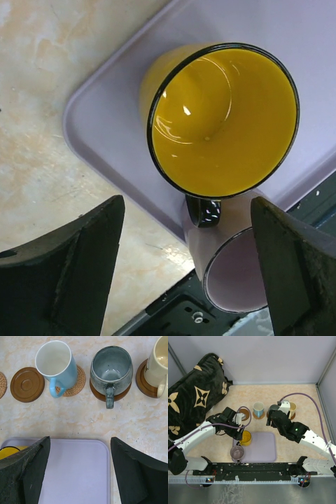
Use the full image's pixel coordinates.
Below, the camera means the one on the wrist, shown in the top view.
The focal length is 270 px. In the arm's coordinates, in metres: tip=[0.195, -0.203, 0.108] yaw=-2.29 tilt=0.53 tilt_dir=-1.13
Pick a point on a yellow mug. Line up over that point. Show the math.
Yellow mug: pixel (220, 119)
Where the gripper would land: (184, 195)
Offset right in the picture ≈ 0.048 m
Offset up in the picture ≈ 0.026 m
Picture right, in the arm's axes = (cos(yaw), sin(yaw)) = (cos(-2.29), sin(-2.29)) = (-0.659, -0.752)
Picture up, in the arm's axes = (-sin(yaw), cos(yaw)) = (0.752, -0.659)
Move = offset right * picture right + offset up * picture up = 0.048 * (-0.659, -0.752) + 0.026 * (0.752, -0.659) = (-0.012, -0.053) m
Goal = tip + move = (0.195, -0.203) + (-0.012, -0.053) = (0.183, -0.256) m
Distance to move = sqrt((-0.012)^2 + (-0.053)^2) = 0.054 m
Lined up before moving (within 0.02 m)? 0.054 >= 0.02, so no
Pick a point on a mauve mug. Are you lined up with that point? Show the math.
Mauve mug: pixel (227, 280)
Where the gripper would land: (184, 195)
Offset right in the picture ≈ 0.043 m
Offset up in the picture ≈ -0.103 m
Picture right, in the arm's axes = (cos(yaw), sin(yaw)) = (cos(-2.29), sin(-2.29)) = (-0.659, -0.752)
Picture up, in the arm's axes = (-sin(yaw), cos(yaw)) = (0.752, -0.659)
Move = offset right * picture right + offset up * picture up = 0.043 * (-0.659, -0.752) + (-0.103) * (0.752, -0.659) = (-0.106, 0.036) m
Goal = tip + move = (0.195, -0.203) + (-0.106, 0.036) = (0.089, -0.167) m
Distance to move = sqrt((-0.106)^2 + 0.036^2) = 0.112 m
Lined up (within 0.02 m)? 0.112 >= 0.02, so no
